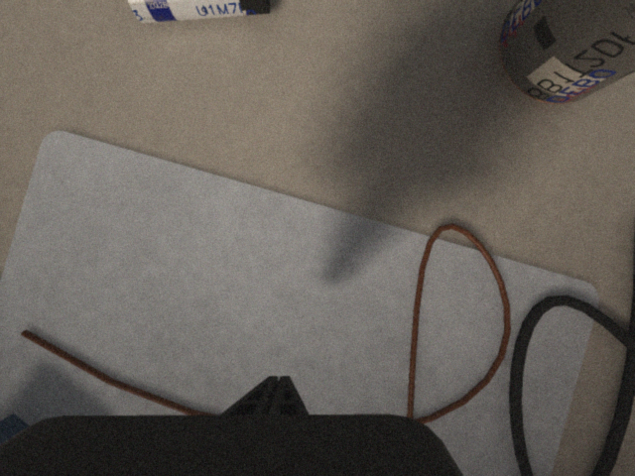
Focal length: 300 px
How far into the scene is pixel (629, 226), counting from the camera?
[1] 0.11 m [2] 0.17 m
2
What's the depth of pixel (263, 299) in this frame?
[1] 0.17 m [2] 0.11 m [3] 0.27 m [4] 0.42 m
1
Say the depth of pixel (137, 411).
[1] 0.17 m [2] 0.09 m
1
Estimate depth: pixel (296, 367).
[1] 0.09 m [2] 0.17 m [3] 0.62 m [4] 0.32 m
2
